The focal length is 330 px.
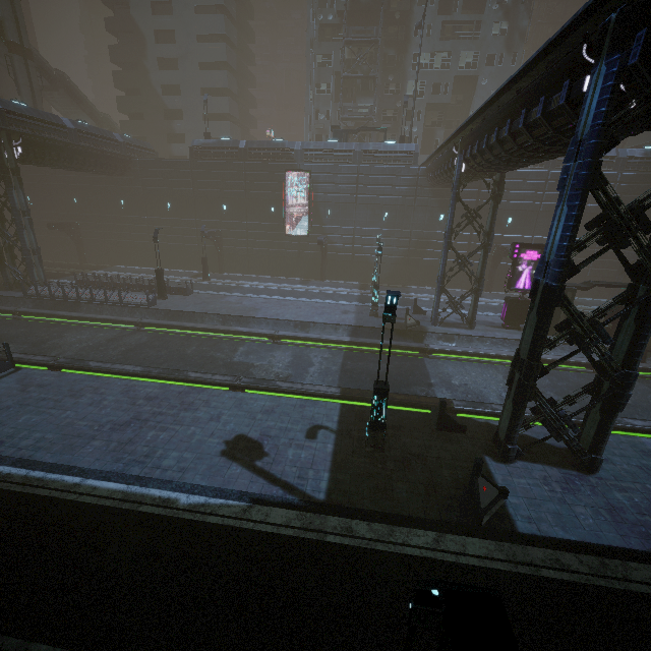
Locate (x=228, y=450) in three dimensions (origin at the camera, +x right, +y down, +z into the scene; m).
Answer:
(-3.23, 4.15, 10.84)

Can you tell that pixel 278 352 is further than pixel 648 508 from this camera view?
Yes

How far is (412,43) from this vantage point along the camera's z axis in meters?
40.3

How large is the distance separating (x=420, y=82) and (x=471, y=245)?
24.3m

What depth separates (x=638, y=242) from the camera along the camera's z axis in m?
8.24

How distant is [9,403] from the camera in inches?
502

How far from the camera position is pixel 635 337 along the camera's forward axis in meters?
9.10

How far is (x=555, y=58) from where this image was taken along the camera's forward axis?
9.55 meters

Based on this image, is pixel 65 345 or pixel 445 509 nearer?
pixel 445 509

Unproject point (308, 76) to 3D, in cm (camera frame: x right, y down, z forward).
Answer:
(-235, -3476, 4550)

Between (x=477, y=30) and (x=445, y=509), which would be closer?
(x=445, y=509)

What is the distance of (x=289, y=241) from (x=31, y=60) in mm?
33129

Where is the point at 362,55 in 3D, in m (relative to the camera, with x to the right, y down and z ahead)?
(4.49, -32.67, 39.38)

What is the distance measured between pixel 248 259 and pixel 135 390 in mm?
26164

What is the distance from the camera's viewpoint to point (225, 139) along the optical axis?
34.6 metres

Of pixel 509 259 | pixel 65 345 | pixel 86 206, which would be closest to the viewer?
pixel 65 345

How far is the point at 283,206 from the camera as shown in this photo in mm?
35031

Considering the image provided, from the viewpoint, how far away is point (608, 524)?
8.78 m

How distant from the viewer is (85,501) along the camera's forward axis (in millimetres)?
8758

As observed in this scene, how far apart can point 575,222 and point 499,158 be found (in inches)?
351

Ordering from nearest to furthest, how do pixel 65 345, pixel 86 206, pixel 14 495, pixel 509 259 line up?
1. pixel 14 495
2. pixel 65 345
3. pixel 509 259
4. pixel 86 206

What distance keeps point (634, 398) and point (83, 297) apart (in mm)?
36899

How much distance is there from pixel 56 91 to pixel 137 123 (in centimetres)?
956
